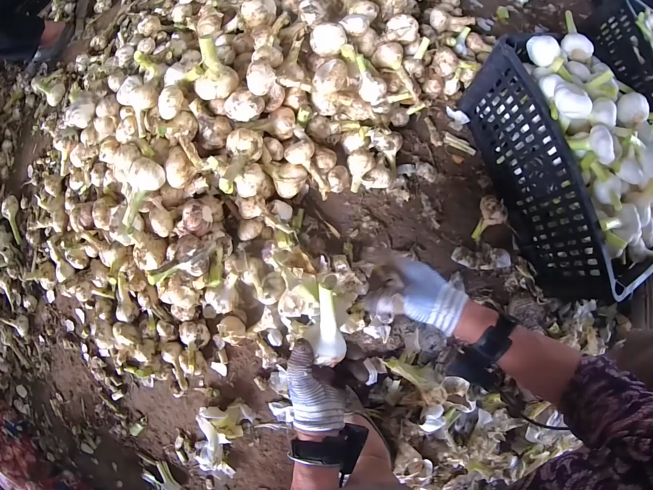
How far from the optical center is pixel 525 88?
0.357 m

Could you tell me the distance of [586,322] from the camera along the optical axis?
0.496m

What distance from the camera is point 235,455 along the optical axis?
50.9 centimetres

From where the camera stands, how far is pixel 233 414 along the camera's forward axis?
0.520 m

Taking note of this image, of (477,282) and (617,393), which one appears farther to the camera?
(477,282)

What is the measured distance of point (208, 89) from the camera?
404 millimetres

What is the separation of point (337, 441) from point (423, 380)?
23.0 centimetres

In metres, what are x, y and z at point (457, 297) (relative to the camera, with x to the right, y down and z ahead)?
(0.149, 0.062, 0.340)

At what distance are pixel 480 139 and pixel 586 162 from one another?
0.248 meters

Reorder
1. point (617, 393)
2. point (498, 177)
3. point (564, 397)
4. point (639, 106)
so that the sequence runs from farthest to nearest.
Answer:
point (498, 177) > point (639, 106) > point (564, 397) > point (617, 393)

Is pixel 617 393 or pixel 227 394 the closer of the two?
pixel 617 393

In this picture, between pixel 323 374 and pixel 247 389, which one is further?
pixel 247 389

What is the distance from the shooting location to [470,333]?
329 mm

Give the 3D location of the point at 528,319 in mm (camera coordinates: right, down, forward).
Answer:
(369, 141, 489)

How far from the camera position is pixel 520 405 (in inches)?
18.99

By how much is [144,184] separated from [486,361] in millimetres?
532

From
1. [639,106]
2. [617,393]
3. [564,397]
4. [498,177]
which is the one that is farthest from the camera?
[498,177]

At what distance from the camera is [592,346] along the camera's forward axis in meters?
0.478

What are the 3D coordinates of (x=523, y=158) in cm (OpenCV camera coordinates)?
(33.2, -14.7, 45.1)

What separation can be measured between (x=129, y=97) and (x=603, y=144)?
703 millimetres

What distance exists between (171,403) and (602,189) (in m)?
0.846

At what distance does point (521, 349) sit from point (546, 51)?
0.454 m

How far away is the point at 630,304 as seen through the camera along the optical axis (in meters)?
0.498
